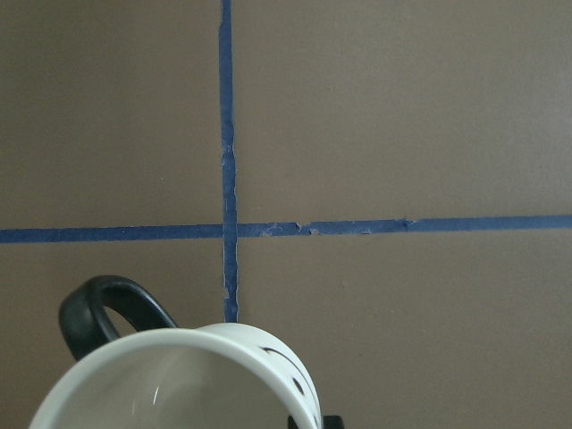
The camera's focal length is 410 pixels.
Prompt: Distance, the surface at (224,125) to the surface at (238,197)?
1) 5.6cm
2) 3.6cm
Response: 1

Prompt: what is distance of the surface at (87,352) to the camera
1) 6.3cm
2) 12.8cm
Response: 2

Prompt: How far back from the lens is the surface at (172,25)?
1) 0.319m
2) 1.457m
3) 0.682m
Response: 1

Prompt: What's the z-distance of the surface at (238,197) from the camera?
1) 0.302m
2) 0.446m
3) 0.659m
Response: 1

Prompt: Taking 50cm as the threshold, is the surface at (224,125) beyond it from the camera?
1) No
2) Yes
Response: 1

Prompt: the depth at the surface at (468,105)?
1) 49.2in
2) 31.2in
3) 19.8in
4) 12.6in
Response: 4

